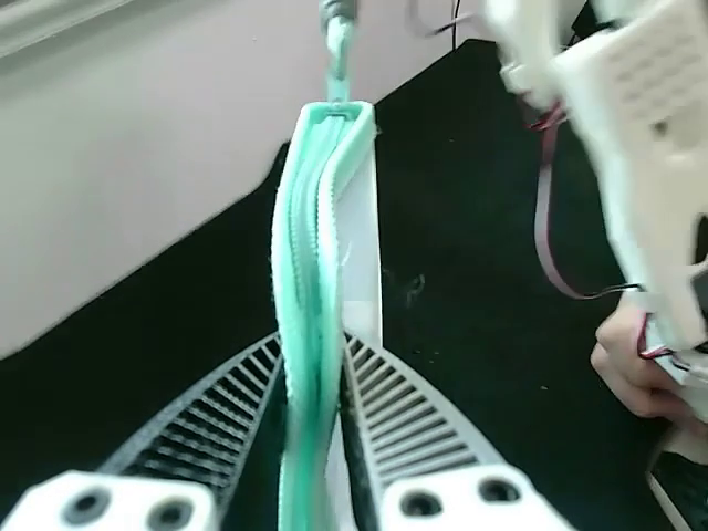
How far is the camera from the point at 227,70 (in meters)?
0.597

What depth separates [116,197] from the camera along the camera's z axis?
1.931 feet

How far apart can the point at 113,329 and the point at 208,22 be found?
35.9 centimetres

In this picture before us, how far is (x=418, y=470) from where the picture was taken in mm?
86

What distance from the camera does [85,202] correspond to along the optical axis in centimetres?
57.2

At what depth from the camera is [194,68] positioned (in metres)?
0.578

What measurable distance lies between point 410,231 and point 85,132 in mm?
372

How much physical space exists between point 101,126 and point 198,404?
0.545 metres

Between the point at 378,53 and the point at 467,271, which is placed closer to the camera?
the point at 467,271

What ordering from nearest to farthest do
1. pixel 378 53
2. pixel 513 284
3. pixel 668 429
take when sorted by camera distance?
pixel 668 429 < pixel 513 284 < pixel 378 53

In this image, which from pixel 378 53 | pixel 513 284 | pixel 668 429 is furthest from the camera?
pixel 378 53

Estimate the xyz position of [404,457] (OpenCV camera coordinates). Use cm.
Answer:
(0.9, 3.4, 8.9)

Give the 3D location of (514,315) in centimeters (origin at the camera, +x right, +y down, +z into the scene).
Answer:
(13.8, 4.4, 43.1)

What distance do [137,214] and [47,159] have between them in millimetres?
110

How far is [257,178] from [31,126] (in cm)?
26.0

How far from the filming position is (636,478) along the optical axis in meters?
0.308

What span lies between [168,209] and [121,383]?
23.1cm

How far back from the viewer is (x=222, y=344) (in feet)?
1.624

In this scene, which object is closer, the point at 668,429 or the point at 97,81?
the point at 668,429

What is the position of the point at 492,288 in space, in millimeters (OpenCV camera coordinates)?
(128, 21, 463)

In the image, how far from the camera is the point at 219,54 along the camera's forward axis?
58.4 centimetres

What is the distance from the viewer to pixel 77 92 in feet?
1.724
